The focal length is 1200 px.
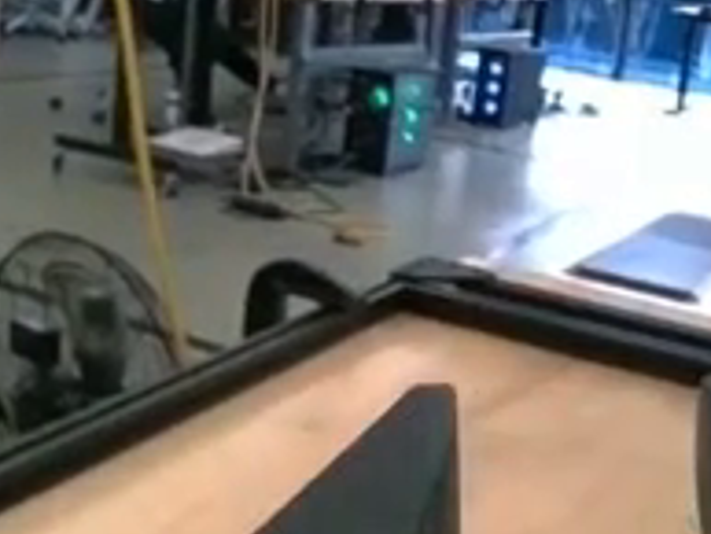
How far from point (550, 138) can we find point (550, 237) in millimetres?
1416

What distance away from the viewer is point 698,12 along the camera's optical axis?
16.835 feet

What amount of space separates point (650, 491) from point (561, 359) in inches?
7.70

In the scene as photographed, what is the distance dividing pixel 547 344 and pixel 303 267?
17.6 cm

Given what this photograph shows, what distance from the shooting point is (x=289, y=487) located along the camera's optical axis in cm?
58.4

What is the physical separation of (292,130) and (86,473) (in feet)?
14.095

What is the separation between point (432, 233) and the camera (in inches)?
152.64

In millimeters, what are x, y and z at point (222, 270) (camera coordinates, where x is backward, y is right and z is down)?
(-3591, -383, 8)

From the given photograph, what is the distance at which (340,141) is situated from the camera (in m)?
5.066

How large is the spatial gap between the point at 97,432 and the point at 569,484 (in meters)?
0.238

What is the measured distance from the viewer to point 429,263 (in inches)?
35.89

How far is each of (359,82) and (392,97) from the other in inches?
6.16

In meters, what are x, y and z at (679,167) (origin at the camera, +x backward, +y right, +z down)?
(-4.814, 1.342, -0.410)

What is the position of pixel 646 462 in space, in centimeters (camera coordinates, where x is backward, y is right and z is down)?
(-65.2, 16.1, 10.7)

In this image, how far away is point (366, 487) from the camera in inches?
3.28

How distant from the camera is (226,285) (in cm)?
348.0

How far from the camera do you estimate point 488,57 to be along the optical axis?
5347mm

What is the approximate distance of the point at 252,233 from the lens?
4032 millimetres
